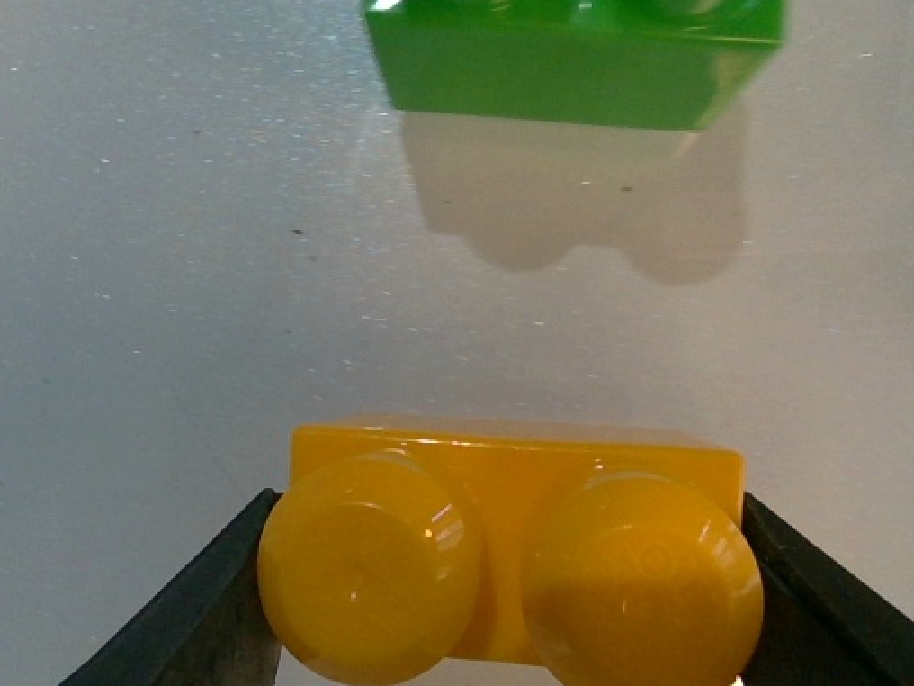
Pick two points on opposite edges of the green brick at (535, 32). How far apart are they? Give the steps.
Real size ≈ 6.2 cm
Endpoints: (367, 32), (785, 32)
Size in pixels = 785 - 367 = 418 px
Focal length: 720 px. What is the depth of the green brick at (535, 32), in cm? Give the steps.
Depth = focal length · real size / size in pixels = 720 · 6.2 / 418 = 10.7 cm
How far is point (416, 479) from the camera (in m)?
0.083
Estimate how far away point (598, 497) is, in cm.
8.1
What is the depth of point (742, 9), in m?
0.101
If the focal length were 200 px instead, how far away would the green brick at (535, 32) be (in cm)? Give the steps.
Depth = focal length · real size / size in pixels = 200 · 6.2 / 418 = 3.0 cm
